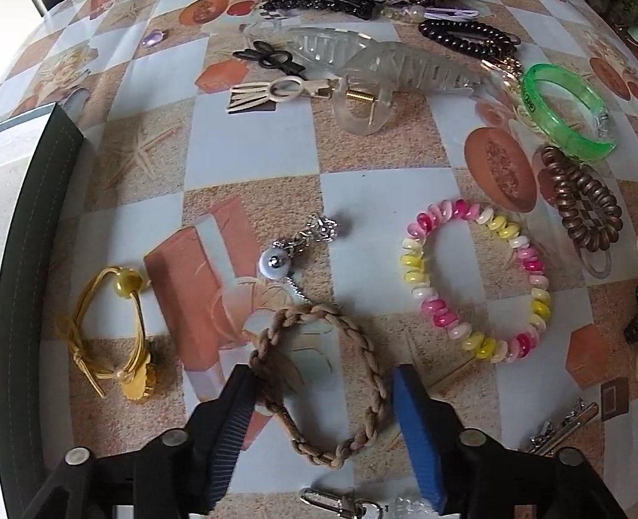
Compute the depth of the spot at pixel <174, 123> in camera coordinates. About 16.5 centimeters
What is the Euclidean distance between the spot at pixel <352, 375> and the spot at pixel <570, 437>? About 11.0 centimeters
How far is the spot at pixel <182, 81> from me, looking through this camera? About 17.7 centimeters
